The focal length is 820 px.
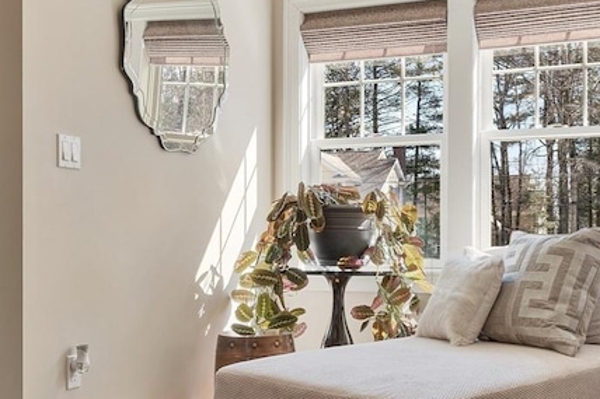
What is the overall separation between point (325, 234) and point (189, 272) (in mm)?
604

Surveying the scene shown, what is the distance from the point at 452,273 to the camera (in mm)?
3140

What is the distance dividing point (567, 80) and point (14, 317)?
100 inches

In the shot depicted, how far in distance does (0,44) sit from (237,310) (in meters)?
1.47

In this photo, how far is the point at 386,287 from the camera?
3.55 meters

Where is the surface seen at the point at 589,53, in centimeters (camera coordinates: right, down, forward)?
(130, -65, 369)

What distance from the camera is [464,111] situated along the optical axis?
384 cm

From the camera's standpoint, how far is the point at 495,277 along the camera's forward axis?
2918 mm

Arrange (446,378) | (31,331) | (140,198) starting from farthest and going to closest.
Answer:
(140,198) > (31,331) > (446,378)

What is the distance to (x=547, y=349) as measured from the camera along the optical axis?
108 inches

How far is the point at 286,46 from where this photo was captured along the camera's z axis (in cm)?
422

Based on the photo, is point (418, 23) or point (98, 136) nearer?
point (98, 136)

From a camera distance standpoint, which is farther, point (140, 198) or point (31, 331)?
point (140, 198)

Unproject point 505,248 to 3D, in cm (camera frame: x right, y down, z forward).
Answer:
(84, 20, 335)

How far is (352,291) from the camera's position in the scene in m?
3.94

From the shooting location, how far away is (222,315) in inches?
147

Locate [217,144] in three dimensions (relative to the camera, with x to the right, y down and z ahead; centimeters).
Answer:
(-36, -24, 370)

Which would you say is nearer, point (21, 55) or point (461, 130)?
point (21, 55)

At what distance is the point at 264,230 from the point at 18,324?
1.76m

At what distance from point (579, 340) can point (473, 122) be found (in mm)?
1387

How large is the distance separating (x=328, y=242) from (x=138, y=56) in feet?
3.66

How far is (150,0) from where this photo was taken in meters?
3.20

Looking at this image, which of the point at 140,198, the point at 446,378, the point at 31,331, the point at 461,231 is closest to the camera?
the point at 446,378
